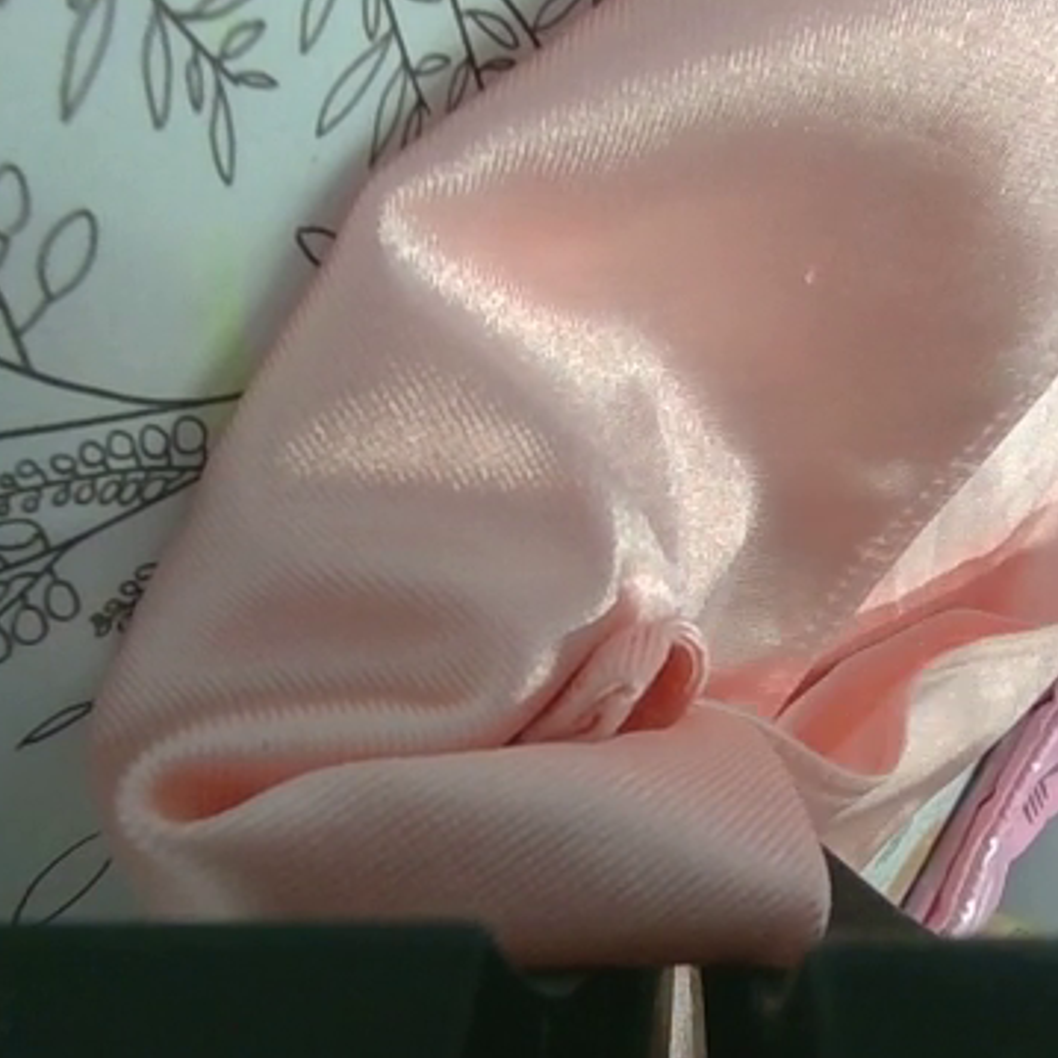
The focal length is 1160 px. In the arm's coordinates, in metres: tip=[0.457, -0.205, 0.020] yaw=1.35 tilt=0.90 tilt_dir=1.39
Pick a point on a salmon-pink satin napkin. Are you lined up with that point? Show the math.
Salmon-pink satin napkin: pixel (741, 414)
Where the gripper would land if lowered straight down: (656, 711)
Offset right in the picture ~ 0.008 m
Offset up in the picture ~ 0.048 m
Picture right, in the arm's axes = (cos(yaw), sin(yaw)) = (cos(1.35), sin(1.35)) = (0.219, 0.976)
Picture up, in the arm's axes = (-sin(yaw), cos(yaw)) = (-0.976, 0.219)
Move = offset right * picture right + offset up * picture up = 0.008 * (0.219, 0.976) + 0.048 * (-0.976, 0.219) = (-0.045, 0.018) m
New position = tip + move = (0.457, -0.205) + (-0.045, 0.018) = (0.412, -0.187) m
Distance to move = sqrt((-0.045)**2 + 0.018**2) = 0.048 m
Lined up (within 0.02 m)? 0.048 >= 0.02, so no
